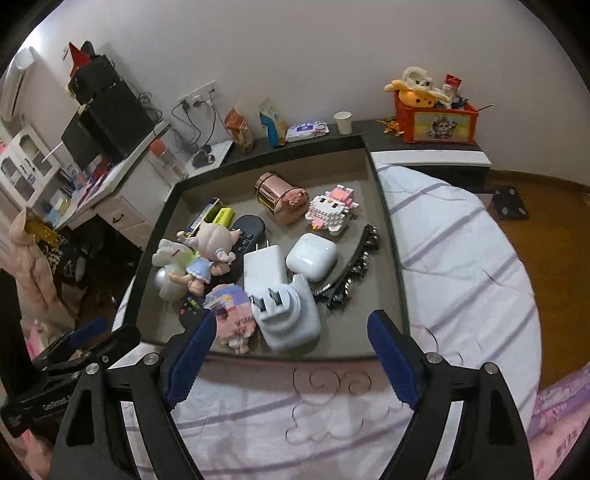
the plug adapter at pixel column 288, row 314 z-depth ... 16.0 centimetres
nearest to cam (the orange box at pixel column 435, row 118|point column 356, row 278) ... point column 356, row 278
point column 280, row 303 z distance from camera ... 15.9 centimetres
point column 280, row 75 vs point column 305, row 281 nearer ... point column 305, row 281
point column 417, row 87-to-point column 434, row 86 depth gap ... 13.5 centimetres
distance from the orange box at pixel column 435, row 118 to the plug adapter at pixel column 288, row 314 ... 89.3 centimetres
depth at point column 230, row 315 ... 18.6 centimetres
